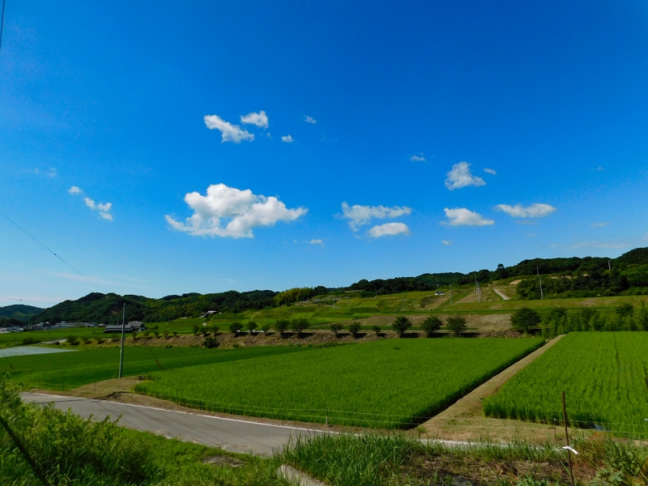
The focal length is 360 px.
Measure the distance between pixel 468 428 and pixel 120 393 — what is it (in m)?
22.9

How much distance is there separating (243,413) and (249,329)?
6300cm

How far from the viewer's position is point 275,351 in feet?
185

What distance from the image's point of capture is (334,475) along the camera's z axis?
20.3 feet

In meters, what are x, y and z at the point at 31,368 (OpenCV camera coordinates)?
(-37.62, 16.08, 45.91)

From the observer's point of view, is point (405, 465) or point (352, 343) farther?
point (352, 343)

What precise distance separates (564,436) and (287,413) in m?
11.5

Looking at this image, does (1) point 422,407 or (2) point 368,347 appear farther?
(2) point 368,347

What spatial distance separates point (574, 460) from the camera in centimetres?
692

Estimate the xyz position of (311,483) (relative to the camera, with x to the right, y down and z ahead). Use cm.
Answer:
(-22, 424, 629)

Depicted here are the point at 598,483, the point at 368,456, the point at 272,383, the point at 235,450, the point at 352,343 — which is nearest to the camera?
the point at 598,483

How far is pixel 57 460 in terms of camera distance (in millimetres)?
6395

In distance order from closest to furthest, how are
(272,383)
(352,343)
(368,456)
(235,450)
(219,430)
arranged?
(368,456) < (235,450) < (219,430) < (272,383) < (352,343)

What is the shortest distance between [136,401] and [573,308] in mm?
79030

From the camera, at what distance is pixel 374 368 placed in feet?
103

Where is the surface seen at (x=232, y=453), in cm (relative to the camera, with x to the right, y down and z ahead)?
(-325, 749, 1273)

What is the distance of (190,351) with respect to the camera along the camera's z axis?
2472 inches

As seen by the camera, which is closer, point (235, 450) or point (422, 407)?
point (235, 450)

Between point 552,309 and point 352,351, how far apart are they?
47007mm

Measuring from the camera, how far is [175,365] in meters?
42.0

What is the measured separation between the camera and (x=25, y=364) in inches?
1999

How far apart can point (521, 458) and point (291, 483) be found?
4.71 metres

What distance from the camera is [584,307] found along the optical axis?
7138cm
